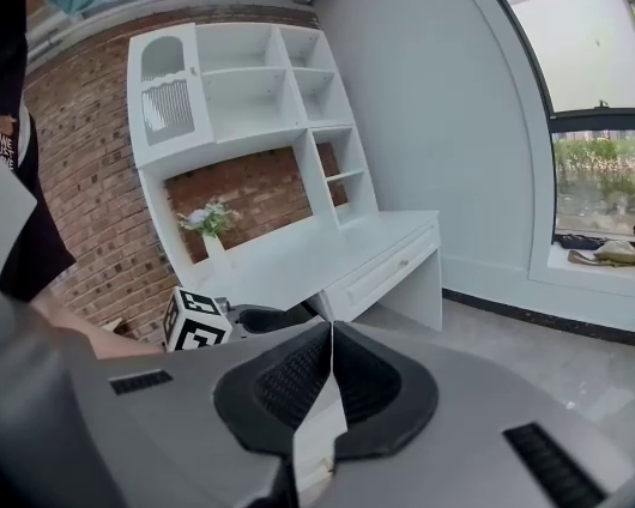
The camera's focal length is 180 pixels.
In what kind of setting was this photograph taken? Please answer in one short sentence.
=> It was taken in an indoor room with a brick-patterned wall, a pale plain wall and a window.
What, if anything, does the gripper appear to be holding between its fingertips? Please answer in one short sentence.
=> The gripper does not appear to be holding any object between its dark fingertips.
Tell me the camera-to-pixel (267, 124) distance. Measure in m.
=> 0.818m.
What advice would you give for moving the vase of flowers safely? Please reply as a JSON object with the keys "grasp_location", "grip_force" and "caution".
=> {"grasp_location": "the body of the vase, below the flowers", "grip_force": "gentle but secure", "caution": "Keep the vase upright and avoid crushing the flowers."}
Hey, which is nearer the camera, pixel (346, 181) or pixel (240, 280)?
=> Pixel (240, 280).
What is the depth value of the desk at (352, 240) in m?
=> 0.708m.
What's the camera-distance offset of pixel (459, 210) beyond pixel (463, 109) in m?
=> 0.277m.
